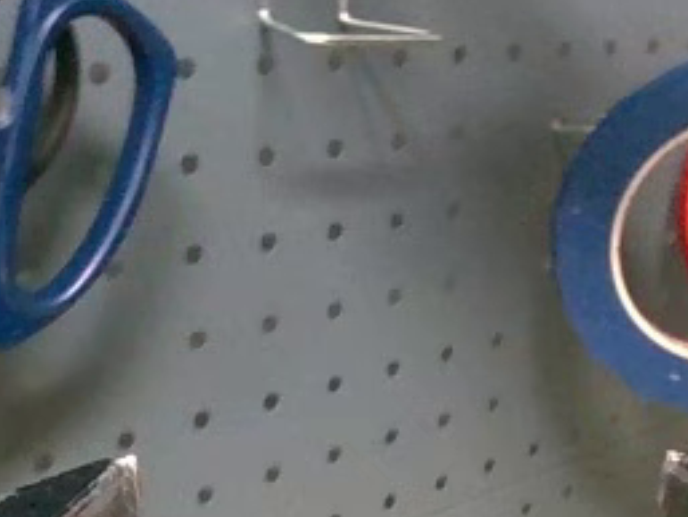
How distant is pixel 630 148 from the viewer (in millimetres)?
324

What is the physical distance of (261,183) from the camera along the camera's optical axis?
11.56 inches

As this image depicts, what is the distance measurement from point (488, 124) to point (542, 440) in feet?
0.406

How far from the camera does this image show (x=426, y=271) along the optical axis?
0.340 m

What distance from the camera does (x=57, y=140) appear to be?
22.6 centimetres

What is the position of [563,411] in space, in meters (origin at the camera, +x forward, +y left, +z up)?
(0.397, -0.082, -0.058)

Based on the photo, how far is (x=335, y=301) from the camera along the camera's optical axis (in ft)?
1.045

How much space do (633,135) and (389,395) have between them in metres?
0.108

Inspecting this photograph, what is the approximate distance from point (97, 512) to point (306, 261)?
22.0cm

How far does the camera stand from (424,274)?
33.9 cm

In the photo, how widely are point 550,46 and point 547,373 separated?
115mm

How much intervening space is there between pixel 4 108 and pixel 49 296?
0.039m

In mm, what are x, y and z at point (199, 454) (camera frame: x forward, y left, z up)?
(298, 42, -56)

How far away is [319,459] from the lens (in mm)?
327

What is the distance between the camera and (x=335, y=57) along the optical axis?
11.96 inches

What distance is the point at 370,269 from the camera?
1.066 ft

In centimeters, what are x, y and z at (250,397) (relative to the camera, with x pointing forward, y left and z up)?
(30.5, 2.8, -4.1)
